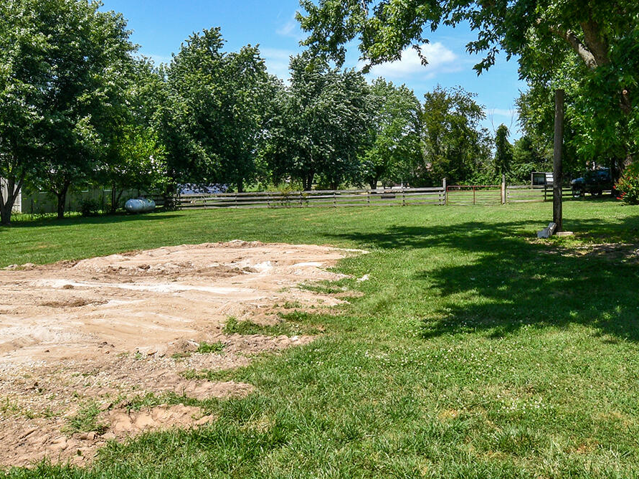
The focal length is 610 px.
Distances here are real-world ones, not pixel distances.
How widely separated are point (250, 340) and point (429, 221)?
14282 mm

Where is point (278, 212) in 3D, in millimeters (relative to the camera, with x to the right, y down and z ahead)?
(-1670, -1330, 28040)

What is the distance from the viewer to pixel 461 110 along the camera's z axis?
50749mm

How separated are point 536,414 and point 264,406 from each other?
2004 mm

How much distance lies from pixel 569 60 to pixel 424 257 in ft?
24.9

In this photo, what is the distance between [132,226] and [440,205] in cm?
1435

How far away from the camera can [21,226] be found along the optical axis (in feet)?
82.3

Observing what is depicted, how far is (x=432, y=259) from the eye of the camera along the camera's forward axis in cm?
1161

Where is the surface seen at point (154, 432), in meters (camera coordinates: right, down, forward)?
(-1.08, 1.29, 4.48)

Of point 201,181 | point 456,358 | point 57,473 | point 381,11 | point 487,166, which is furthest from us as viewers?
point 487,166

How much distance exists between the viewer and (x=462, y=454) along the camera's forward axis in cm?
378

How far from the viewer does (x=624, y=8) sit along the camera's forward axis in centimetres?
855

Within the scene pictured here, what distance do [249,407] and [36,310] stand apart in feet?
14.7

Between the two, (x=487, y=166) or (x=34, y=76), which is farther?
(x=487, y=166)

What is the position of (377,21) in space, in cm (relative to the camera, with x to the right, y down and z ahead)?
(149, -542, 1449)

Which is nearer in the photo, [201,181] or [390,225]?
[390,225]

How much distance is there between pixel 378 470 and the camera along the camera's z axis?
3690 millimetres

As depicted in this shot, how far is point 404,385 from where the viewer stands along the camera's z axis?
16.5 feet

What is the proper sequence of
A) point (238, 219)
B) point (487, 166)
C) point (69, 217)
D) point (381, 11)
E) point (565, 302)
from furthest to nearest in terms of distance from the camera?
1. point (487, 166)
2. point (69, 217)
3. point (238, 219)
4. point (381, 11)
5. point (565, 302)

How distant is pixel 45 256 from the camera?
13.7 metres

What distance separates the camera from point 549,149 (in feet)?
133

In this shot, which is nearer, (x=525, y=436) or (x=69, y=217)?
(x=525, y=436)

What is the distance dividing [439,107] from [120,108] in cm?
2971
